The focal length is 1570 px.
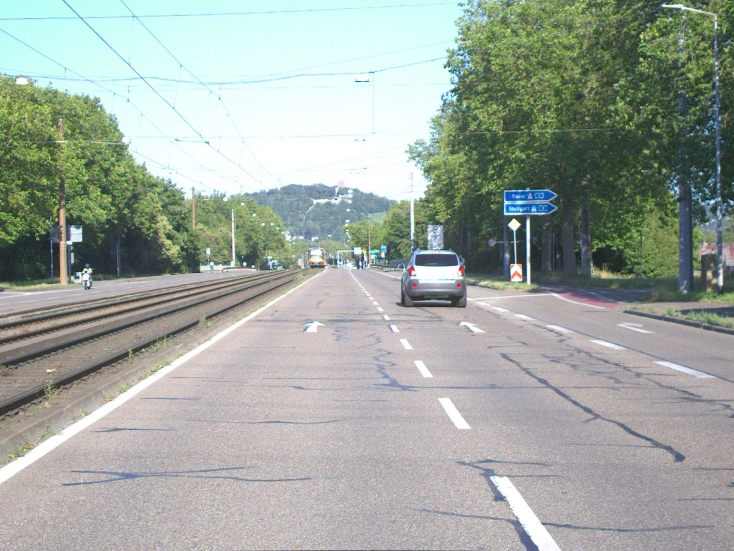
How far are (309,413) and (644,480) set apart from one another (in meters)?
5.12

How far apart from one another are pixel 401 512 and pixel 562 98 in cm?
7107

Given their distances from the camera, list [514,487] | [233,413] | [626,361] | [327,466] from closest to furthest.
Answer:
[514,487] < [327,466] < [233,413] < [626,361]

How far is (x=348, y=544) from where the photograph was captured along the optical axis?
8.28 meters

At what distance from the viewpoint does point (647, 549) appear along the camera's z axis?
823 cm

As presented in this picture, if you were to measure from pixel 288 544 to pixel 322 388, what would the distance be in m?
9.67

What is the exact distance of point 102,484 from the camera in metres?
10.4

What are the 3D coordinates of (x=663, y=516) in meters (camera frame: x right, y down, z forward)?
(1.75, 1.41, 9.29)

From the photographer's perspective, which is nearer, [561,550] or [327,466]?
[561,550]

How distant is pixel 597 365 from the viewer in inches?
858

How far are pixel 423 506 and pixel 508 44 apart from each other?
71.6 meters

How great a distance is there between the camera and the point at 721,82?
50.3 m

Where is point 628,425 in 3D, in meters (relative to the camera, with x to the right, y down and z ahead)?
(2.35, 1.34, 14.13)

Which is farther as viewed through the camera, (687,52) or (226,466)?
(687,52)

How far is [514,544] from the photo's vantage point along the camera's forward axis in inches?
327

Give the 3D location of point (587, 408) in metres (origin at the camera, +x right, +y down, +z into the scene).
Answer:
(2.21, 1.33, 15.79)

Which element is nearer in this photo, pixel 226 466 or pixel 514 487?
pixel 514 487

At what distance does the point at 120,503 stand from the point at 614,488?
10.6ft

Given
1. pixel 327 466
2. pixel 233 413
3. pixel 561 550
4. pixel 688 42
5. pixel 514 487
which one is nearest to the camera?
pixel 561 550

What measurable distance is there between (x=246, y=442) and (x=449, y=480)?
2.55 metres

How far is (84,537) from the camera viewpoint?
8.42 metres

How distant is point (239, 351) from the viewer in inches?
977

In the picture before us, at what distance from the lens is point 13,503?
9.57 metres
